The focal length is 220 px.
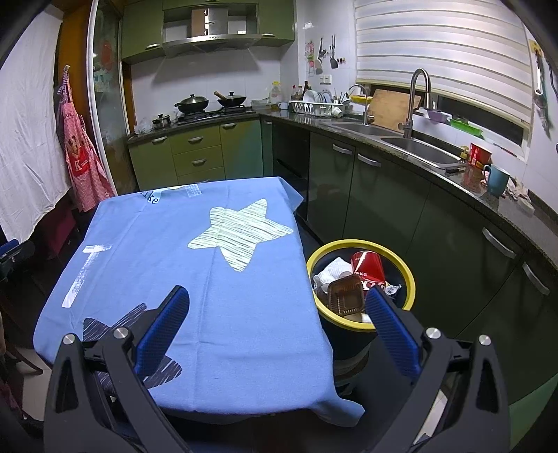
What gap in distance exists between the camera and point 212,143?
5.762 feet

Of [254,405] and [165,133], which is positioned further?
[165,133]

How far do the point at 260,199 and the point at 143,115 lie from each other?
2125 mm

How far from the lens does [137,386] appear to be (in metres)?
0.04

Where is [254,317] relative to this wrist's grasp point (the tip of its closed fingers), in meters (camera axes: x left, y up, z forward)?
(0.032, -0.087, 0.151)

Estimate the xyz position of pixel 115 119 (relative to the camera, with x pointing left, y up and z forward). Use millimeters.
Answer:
(1299, 879, 1190)

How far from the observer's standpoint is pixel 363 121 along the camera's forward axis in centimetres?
122.3

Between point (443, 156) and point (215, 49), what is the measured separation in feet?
7.28

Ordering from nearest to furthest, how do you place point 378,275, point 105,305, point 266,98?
1. point 105,305
2. point 378,275
3. point 266,98

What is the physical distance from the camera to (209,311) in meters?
0.29

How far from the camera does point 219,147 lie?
5.911 feet

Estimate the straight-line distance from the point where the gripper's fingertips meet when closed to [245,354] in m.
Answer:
0.17

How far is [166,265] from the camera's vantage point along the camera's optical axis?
0.36 meters

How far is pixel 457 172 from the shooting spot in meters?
0.56

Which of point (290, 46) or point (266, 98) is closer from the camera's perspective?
point (290, 46)

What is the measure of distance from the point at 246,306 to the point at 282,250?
13.2cm

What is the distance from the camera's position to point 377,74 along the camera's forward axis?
1.13 meters

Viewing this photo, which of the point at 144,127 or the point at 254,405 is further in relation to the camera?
the point at 144,127

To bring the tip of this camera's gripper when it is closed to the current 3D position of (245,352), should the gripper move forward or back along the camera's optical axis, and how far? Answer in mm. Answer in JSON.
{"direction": "forward", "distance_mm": 107}

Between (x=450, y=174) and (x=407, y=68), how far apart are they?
95.2 centimetres

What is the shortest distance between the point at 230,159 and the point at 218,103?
0.75 meters

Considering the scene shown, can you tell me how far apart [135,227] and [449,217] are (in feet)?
3.01

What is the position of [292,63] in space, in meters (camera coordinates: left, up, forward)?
(-0.165, 1.730, 1.758)

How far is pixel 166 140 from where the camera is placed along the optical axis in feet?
5.13

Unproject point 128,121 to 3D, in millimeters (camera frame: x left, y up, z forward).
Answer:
(1448, 1051, 1529)

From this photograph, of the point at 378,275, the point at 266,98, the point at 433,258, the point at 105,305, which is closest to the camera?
the point at 105,305

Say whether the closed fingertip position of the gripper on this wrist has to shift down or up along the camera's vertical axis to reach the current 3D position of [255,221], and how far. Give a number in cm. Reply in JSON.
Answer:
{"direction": "up", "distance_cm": 5.3}
